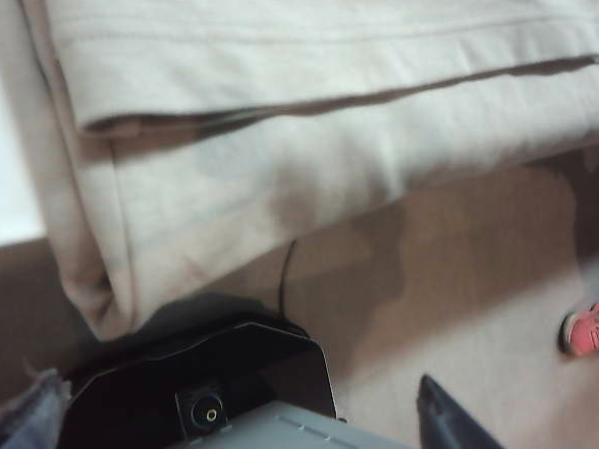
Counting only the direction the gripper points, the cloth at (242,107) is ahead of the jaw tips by 6.8 centimetres.
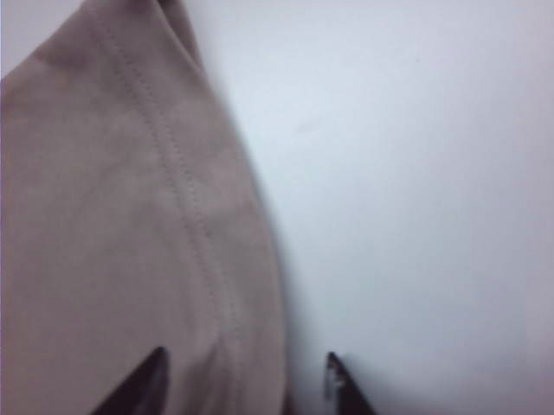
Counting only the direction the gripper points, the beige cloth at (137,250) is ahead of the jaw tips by 4.4 centimetres.
